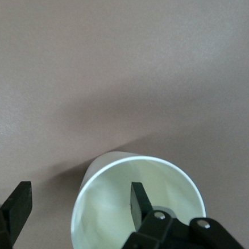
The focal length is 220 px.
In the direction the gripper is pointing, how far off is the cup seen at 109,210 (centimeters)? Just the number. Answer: 3.6
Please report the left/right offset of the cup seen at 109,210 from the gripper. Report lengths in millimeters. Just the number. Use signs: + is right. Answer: +25
